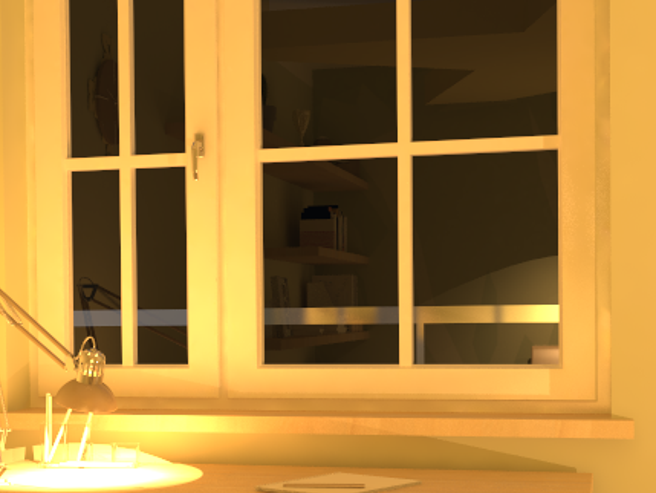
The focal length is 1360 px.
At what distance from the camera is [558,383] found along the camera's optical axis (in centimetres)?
327

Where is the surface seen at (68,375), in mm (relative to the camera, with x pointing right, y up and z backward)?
(-682, -338, -3508)

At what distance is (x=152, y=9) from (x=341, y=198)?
0.70 m

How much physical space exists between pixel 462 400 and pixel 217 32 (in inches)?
43.8

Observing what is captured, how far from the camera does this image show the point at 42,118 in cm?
355

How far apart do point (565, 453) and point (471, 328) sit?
15.4 inches

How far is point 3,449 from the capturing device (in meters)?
3.16

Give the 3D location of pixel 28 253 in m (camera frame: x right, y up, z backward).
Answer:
(-0.80, -0.02, -3.57)

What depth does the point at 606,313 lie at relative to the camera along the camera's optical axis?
10.7 feet

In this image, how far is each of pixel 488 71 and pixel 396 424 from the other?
0.88 metres

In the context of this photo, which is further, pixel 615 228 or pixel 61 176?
pixel 61 176

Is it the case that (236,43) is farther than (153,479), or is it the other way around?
(236,43)

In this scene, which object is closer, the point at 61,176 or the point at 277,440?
the point at 277,440

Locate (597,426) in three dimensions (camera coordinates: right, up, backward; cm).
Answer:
(60, -40, -307)

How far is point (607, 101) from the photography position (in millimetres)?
3295

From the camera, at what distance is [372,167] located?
11.2ft

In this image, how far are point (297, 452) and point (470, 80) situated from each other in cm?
99

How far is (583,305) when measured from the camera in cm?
326

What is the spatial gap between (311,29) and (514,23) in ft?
1.63

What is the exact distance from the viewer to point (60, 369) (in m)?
3.51

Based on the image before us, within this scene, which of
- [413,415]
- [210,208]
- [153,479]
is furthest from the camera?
[210,208]

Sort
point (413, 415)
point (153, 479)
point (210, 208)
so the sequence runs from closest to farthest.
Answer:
point (153, 479), point (413, 415), point (210, 208)

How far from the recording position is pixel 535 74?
10.9 feet
